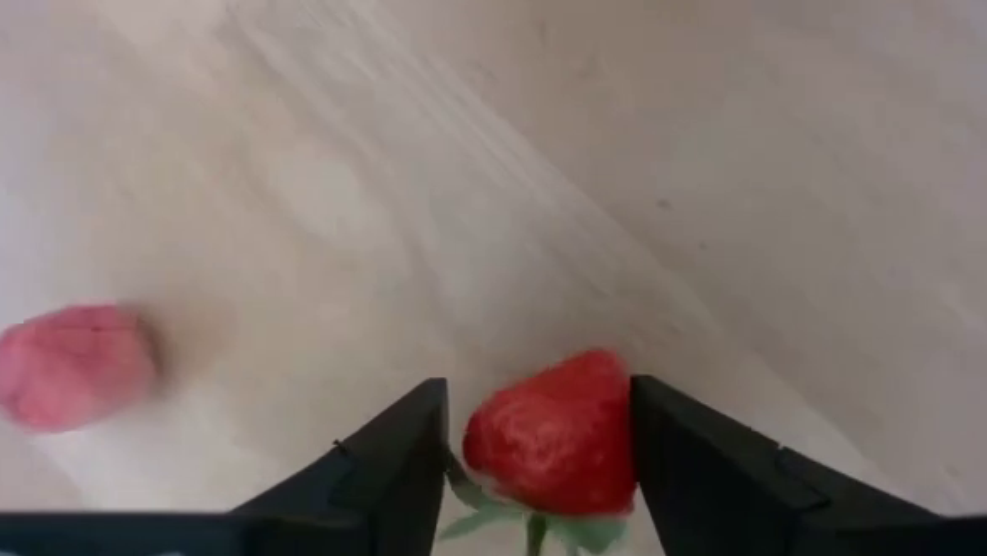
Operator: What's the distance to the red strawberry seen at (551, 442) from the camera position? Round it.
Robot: about 4 inches
